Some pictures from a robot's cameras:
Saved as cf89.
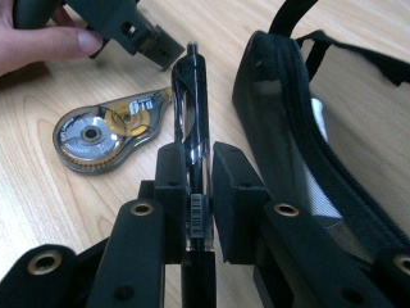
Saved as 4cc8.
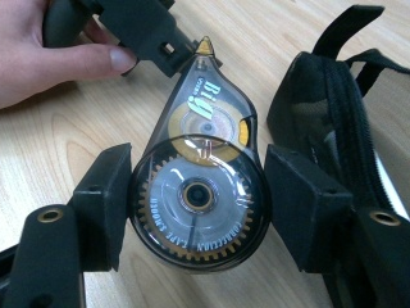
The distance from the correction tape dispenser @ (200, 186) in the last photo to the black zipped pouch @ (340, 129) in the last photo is 0.078 m.
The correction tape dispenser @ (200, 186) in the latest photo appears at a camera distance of 0.089 m.
